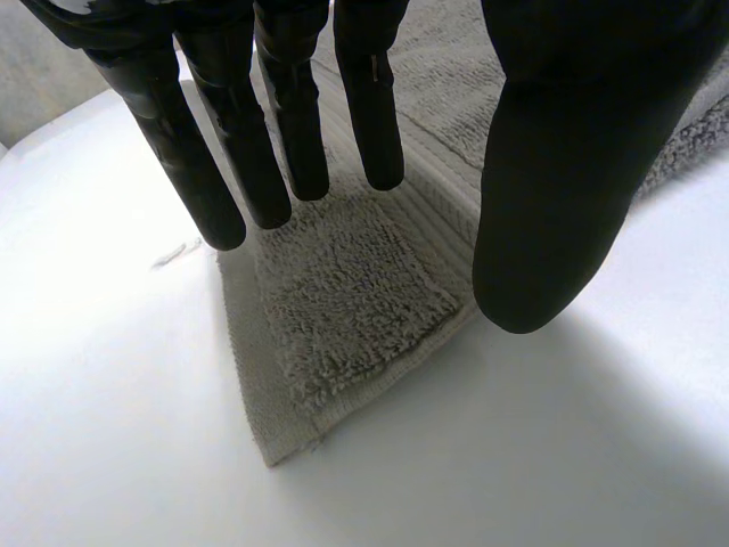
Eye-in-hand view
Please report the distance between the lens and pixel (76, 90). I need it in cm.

63.7 cm

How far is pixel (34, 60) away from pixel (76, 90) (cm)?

5.5 cm

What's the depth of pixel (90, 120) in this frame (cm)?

57.3 cm

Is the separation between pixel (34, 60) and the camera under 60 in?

yes

